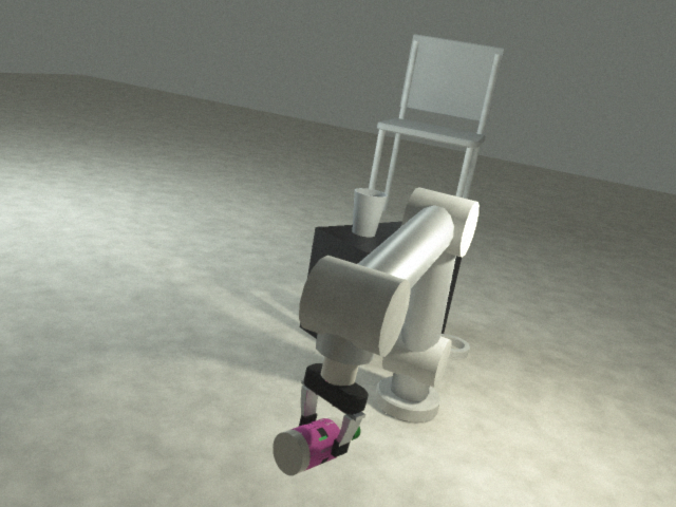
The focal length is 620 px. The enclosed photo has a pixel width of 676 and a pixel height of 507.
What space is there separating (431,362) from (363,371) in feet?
0.865

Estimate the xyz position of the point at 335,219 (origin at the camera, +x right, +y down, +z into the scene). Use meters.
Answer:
(-0.012, -0.156, 2.831)

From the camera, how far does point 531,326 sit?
196.7cm

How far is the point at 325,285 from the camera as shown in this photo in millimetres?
821

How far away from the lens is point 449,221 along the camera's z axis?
113.5 cm

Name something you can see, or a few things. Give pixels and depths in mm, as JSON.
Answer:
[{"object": "bottle", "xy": [307, 445], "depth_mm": 852}, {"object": "cup", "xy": [368, 211], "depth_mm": 1563}]

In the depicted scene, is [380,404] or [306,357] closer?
[380,404]

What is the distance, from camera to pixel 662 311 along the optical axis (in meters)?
2.337

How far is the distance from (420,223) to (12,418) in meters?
0.811

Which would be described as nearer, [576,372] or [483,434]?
[483,434]

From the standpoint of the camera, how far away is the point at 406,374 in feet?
4.357

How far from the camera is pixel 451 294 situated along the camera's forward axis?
1.747 meters

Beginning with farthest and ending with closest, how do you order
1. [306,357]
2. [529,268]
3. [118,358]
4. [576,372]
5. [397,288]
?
[529,268], [576,372], [306,357], [118,358], [397,288]

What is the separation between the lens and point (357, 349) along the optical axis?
832 mm

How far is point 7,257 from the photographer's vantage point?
1814mm

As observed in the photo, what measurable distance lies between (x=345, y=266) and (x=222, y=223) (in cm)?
171.5

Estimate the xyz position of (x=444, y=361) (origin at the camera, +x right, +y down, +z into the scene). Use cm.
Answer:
(22.8, 23.3, 134.1)

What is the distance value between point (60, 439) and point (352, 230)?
0.840m
